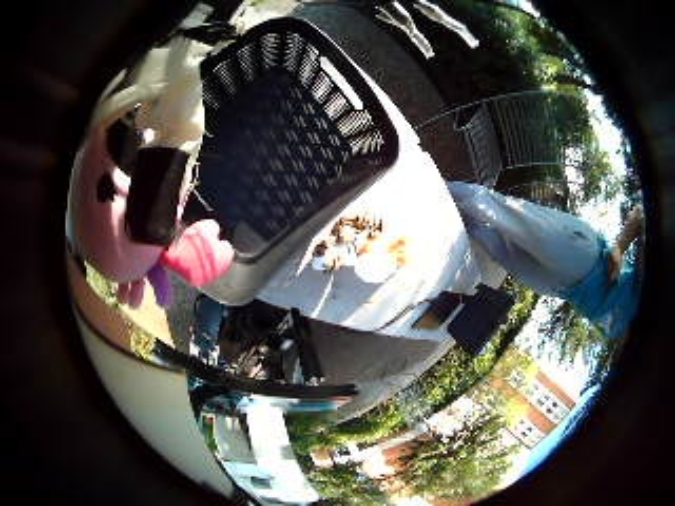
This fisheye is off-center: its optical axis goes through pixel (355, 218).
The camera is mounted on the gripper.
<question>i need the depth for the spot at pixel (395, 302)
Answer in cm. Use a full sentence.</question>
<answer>Seen from the camera, the spot at pixel (395, 302) lies at a depth of 55.6 cm.</answer>
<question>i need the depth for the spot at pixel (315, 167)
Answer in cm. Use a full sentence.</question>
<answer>Seen from the camera, the spot at pixel (315, 167) lies at a depth of 29.6 cm.</answer>
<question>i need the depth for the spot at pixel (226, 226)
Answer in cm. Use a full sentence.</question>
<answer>Seen from the camera, the spot at pixel (226, 226) lies at a depth of 26.5 cm.</answer>
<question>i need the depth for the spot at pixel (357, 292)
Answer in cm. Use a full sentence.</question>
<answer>Seen from the camera, the spot at pixel (357, 292) lies at a depth of 46.6 cm.</answer>
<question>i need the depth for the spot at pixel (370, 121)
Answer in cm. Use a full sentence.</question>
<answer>Seen from the camera, the spot at pixel (370, 121) lies at a depth of 21.3 cm.</answer>
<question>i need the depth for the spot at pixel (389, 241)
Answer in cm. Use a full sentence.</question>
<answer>Seen from the camera, the spot at pixel (389, 241) lies at a depth of 36.8 cm.</answer>
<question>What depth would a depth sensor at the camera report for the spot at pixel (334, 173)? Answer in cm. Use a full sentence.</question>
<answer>The camera sees the spot at pixel (334, 173) at a depth of 31.3 cm.</answer>
